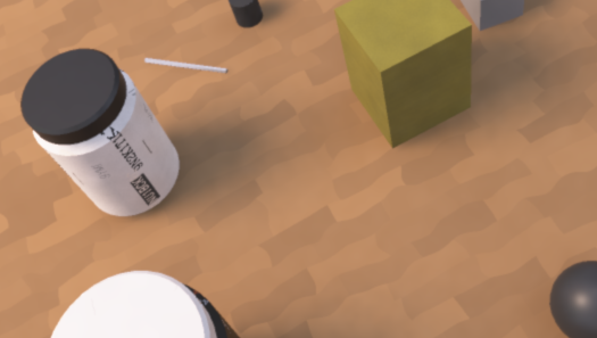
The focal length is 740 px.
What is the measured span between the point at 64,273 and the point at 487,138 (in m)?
0.278

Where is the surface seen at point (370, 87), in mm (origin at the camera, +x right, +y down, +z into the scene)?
(43, -49, 440)

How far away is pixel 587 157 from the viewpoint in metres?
0.440

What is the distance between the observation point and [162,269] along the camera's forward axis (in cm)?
45.7

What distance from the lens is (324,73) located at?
0.507 meters

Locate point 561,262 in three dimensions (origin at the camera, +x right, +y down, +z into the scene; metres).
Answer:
(0.144, 0.051, 0.413)

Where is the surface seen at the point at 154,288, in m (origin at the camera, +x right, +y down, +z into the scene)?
(-0.063, 0.052, 0.322)

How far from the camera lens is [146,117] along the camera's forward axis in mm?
432

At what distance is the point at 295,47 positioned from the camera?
523mm

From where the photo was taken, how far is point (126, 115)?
41.2 cm

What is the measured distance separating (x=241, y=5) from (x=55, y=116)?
0.177 m

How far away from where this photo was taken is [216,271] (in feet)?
1.473

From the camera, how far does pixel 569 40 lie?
1.583 ft

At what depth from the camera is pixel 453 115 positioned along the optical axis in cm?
47.0
